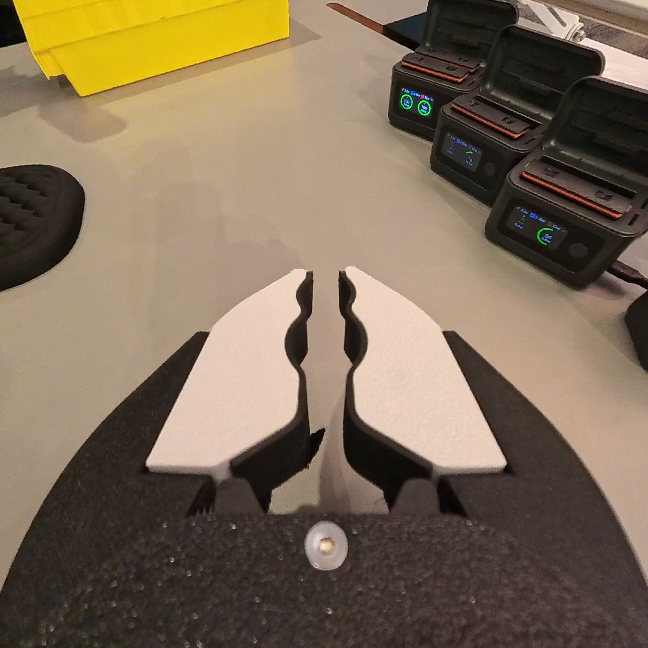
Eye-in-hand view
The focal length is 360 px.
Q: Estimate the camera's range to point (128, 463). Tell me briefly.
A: Maybe 6.6 cm.
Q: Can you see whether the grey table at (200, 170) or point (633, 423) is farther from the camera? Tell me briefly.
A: The grey table at (200, 170), I'd say.
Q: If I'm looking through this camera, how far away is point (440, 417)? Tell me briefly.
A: 7.4 cm.
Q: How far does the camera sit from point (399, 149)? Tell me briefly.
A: About 30.6 cm.
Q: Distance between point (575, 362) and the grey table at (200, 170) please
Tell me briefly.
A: 31.2 cm
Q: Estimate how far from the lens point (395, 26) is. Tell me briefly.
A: Maybe 44.2 cm.
